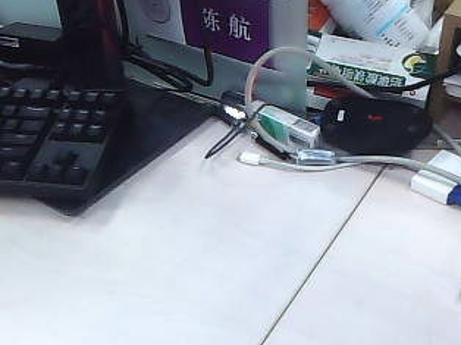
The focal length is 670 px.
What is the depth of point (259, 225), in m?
0.632
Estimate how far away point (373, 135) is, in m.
0.666
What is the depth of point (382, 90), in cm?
69.5
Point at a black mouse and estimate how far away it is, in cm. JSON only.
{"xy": [358, 125], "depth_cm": 67.5}
